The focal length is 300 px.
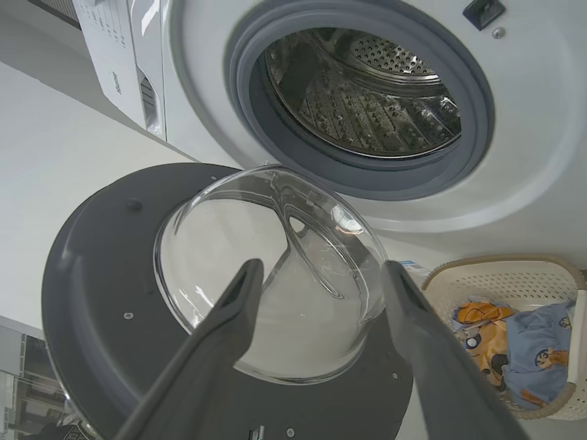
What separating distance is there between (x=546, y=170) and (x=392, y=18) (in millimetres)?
233

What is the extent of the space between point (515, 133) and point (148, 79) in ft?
1.48

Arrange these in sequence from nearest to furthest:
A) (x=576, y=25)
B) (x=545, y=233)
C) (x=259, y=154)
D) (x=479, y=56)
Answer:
(x=576, y=25) → (x=479, y=56) → (x=545, y=233) → (x=259, y=154)

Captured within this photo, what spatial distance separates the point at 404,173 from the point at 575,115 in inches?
9.23

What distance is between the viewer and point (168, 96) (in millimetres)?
435

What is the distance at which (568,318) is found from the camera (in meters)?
0.40

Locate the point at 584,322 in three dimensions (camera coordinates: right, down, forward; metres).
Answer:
(0.352, 0.124, 0.337)

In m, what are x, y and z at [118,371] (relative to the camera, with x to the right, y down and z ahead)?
(-0.119, 0.103, 0.210)

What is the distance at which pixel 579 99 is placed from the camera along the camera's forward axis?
223mm

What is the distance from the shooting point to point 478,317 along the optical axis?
50.5 centimetres

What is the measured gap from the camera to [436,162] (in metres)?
0.40

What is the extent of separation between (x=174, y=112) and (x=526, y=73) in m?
0.44

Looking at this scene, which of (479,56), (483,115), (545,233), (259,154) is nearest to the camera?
(479,56)

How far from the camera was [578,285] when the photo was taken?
0.36 metres

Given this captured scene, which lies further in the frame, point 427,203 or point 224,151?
point 224,151

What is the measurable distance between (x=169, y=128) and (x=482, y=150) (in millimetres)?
464

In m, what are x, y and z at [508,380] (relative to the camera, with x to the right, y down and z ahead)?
(0.315, 0.236, 0.421)

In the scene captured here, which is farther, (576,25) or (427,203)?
(427,203)

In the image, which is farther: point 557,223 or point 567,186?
point 557,223

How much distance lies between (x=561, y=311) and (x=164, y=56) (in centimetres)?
63.0

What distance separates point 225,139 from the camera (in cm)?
51.7

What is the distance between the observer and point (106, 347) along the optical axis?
0.22 metres

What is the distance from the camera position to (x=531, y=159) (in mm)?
312
